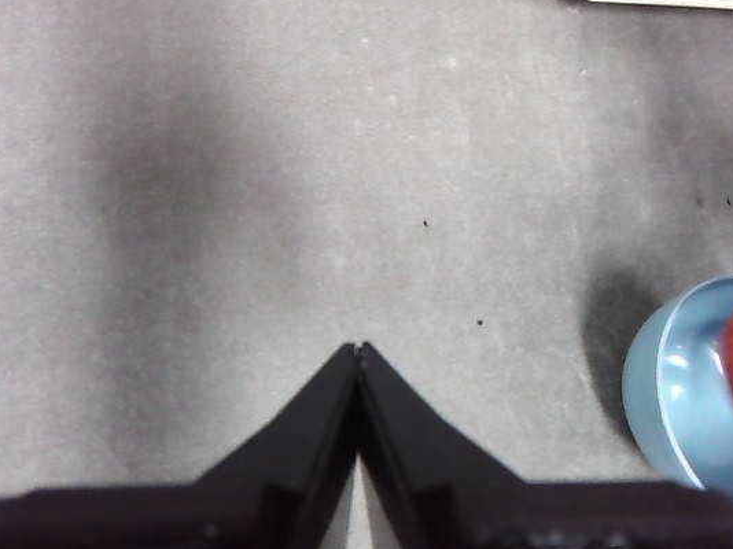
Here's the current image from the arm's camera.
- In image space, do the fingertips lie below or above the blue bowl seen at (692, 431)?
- Above
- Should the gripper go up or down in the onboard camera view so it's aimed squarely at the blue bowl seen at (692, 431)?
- Down
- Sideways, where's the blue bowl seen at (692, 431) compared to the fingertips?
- 185 mm right
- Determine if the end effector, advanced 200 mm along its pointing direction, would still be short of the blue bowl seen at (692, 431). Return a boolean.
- False
